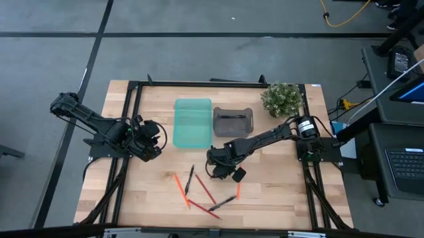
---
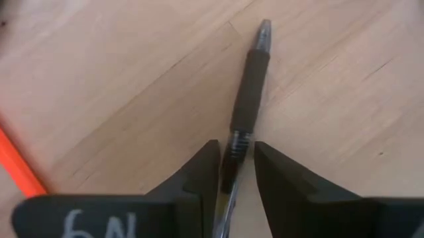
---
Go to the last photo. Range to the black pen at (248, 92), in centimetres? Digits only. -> 9.5
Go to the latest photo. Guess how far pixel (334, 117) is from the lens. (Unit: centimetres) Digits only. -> 10.9
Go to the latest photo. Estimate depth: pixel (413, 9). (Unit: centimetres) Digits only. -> 10.6
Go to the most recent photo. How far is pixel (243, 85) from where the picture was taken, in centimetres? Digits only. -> 9.6
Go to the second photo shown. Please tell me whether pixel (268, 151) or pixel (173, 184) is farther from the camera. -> pixel (268, 151)
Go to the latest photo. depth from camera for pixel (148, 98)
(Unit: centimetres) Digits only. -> 10.3
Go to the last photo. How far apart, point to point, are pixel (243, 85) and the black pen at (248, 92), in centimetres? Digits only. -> 0.4
